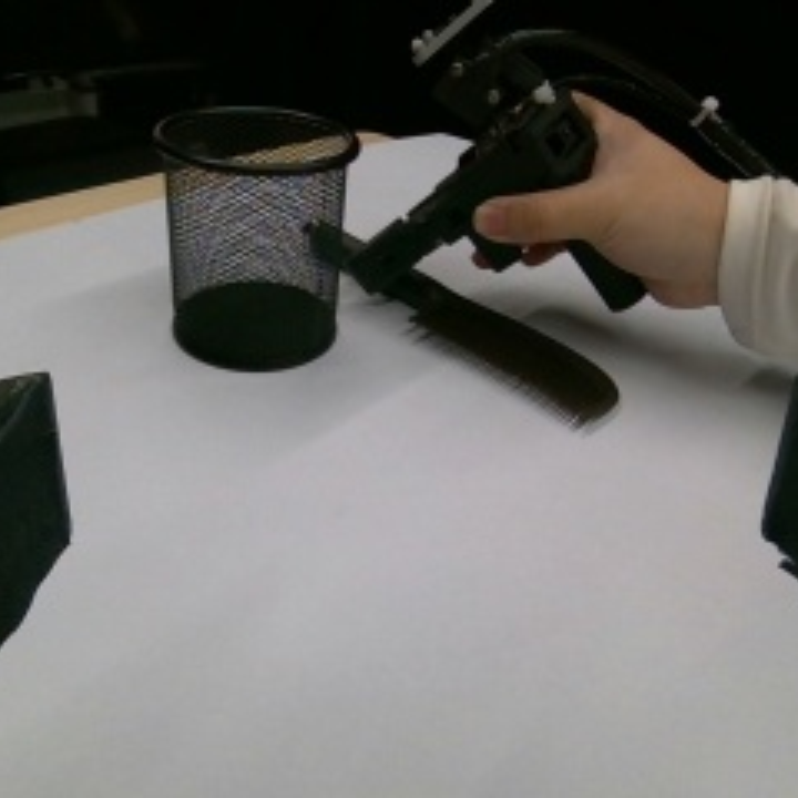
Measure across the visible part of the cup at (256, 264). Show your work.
Actual size: about 12.8 cm
Opposite edges: (256, 108), (256, 370)
Size in the image = 370 - 108 = 262 px
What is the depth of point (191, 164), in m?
0.29
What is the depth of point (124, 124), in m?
1.37
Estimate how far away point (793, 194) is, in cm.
31.3
